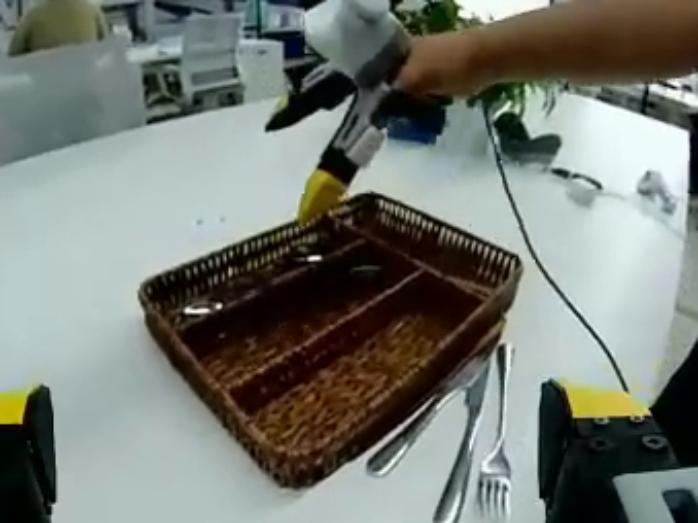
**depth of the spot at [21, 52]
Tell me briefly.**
Approximately 162.6 centimetres.

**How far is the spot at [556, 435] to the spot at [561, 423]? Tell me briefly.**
~0.3 centimetres

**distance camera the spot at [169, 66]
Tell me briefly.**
263.2 centimetres from the camera.

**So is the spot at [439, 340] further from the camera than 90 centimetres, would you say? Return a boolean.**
False

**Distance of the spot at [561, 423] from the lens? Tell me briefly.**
Depth: 9.5 centimetres.

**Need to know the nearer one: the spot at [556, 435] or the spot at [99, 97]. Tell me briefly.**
The spot at [556, 435], by the look of it.

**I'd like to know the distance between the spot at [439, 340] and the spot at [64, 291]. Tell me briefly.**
approx 42.6 centimetres

